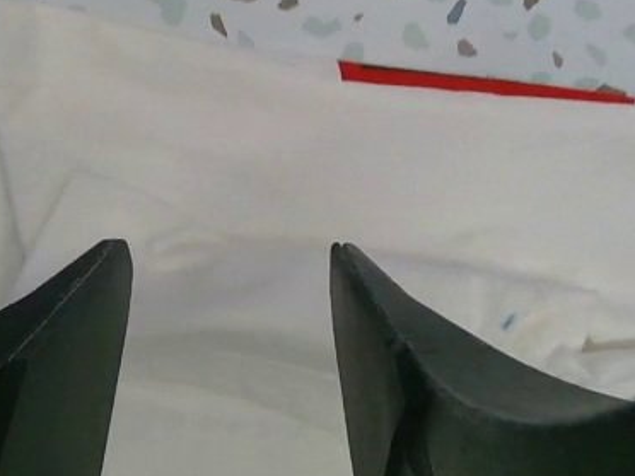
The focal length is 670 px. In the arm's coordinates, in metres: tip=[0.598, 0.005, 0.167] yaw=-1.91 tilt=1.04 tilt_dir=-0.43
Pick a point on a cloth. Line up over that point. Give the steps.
Cloth: pixel (617, 243)
Where the gripper would land: (191, 265)
Gap right in the picture ≈ 0.212 m
Gap up in the picture ≈ 0.010 m
Picture right, in the arm's axes = (cos(yaw), sin(yaw)) = (cos(-1.91), sin(-1.91)) = (-0.333, -0.943)
Picture up, in the arm's axes = (-sin(yaw), cos(yaw)) = (0.943, -0.333)
Move = gap right · picture right + gap up · picture up = 0.212 · (-0.333, -0.943) + 0.010 · (0.943, -0.333) = (-0.061, -0.203) m
New position = tip + move = (0.598, 0.005) + (-0.061, -0.203) = (0.537, -0.198) m
Distance to move = √((-0.061)² + (-0.203)²) = 0.212 m
Lined up before the move (within 0.02 m)? 0.212 ≥ 0.02, so no
